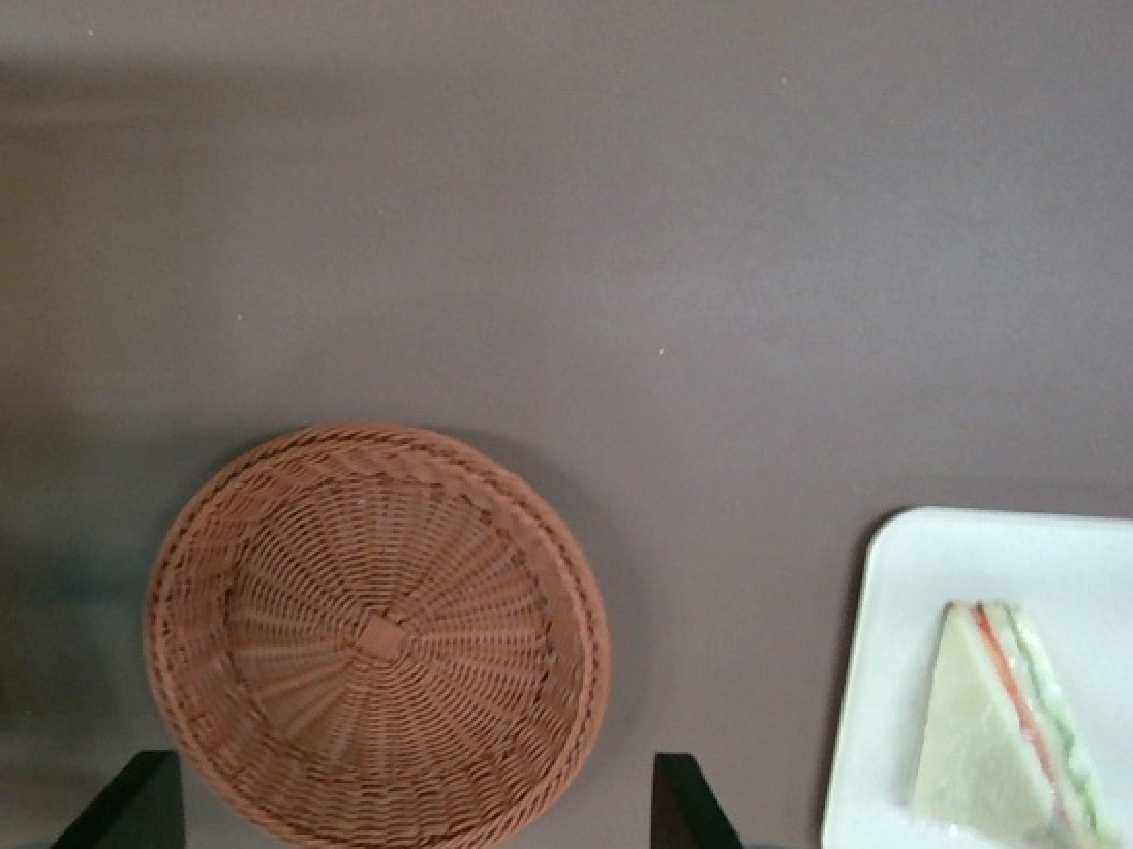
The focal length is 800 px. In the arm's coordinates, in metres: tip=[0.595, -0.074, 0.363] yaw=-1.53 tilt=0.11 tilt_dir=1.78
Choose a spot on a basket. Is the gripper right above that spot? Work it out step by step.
Basket: pixel (379, 651)
Spot straight below the gripper: (515, 500)
Error right in the picture ~ -0.095 m
Error up in the picture ~ -0.111 m
Picture right, in the arm's axes = (cos(yaw), sin(yaw)) = (cos(-1.53), sin(-1.53)) = (0.041, -0.999)
Picture up, in the arm's axes = (-sin(yaw), cos(yaw)) = (0.999, 0.041)
Move = error right * picture right + error up * picture up = -0.095 * (0.041, -0.999) + (-0.111) * (0.999, 0.041) = (-0.115, 0.090) m
Target = tip + move = (0.595, -0.074) + (-0.115, 0.090) = (0.480, 0.016) m
Distance to move = sqrt((-0.115)**2 + 0.090**2) = 0.146 m
Lined up (within 0.02 m)? 0.146 >= 0.02, so no
